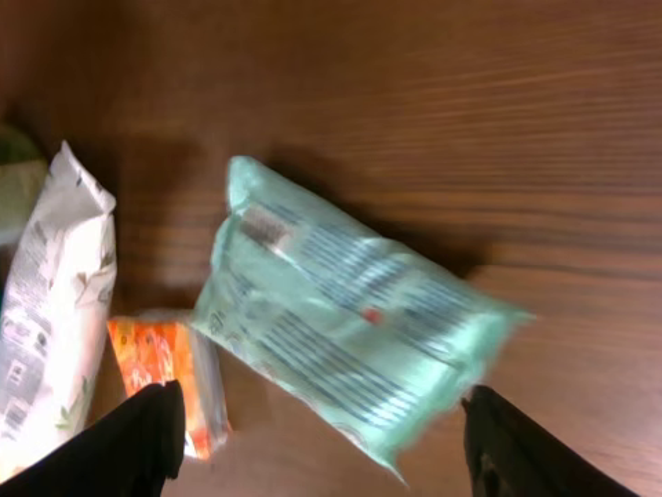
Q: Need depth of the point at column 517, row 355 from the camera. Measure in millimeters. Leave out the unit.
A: 178
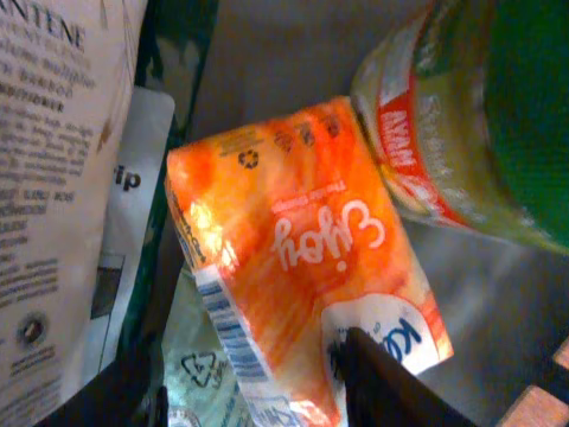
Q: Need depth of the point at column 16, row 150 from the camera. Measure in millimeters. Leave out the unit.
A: 68
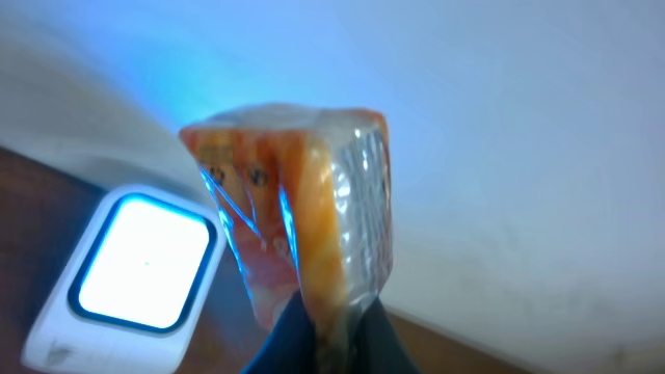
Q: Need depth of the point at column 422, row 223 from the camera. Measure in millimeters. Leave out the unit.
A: 298
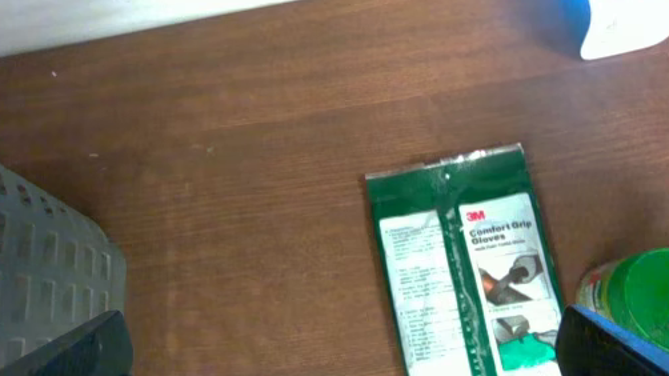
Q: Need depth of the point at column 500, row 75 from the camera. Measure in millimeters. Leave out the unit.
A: 423
